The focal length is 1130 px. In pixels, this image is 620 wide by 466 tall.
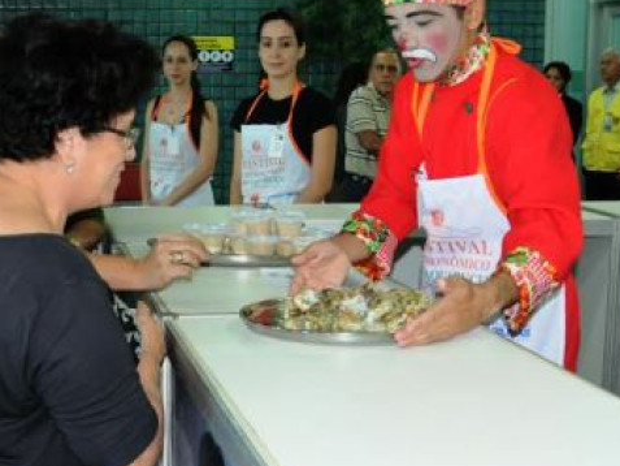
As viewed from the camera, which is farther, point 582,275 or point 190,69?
point 190,69

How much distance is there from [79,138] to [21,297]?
0.25 meters

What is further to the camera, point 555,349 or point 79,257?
point 555,349

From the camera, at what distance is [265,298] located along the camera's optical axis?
235cm

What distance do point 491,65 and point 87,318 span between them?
50.7 inches

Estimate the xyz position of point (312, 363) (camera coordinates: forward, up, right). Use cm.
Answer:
(181, -21, 0)

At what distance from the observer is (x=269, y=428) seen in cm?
147

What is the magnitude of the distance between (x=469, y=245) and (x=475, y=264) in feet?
0.15

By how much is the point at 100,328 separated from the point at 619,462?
2.13ft

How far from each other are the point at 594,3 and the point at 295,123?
537cm

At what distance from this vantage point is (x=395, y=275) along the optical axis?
4.22 m

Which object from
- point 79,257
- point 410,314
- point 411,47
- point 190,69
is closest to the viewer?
point 79,257

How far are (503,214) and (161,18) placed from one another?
731cm

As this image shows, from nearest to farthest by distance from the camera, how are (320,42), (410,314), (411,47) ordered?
(410,314), (411,47), (320,42)

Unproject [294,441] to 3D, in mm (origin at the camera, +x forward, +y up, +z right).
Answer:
(1423, -261, -20)

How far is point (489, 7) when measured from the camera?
32.0 ft

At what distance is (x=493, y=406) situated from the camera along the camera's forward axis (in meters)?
1.60

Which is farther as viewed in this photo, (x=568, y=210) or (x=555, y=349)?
(x=555, y=349)

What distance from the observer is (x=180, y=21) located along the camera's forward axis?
934cm

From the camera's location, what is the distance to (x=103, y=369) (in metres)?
1.38

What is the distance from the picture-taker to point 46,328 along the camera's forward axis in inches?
53.3

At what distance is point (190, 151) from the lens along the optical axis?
5270 millimetres

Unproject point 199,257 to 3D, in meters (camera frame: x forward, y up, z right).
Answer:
(2.51, -0.05, -0.24)
